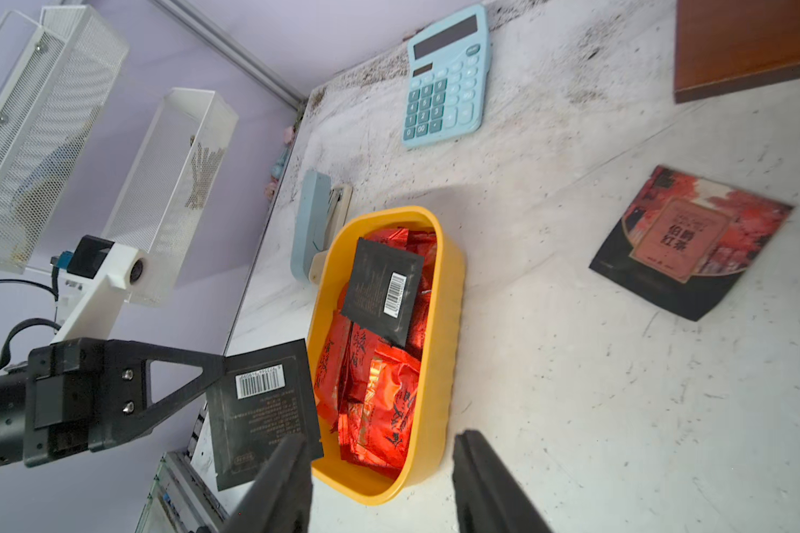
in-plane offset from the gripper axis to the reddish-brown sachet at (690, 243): right: 21.3cm; down: 2.2cm
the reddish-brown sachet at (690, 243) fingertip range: 26.9cm
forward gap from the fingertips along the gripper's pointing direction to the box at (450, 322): 20.3cm
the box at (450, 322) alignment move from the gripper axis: right: 6.3cm; down: 11.7cm
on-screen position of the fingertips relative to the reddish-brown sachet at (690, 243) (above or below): below
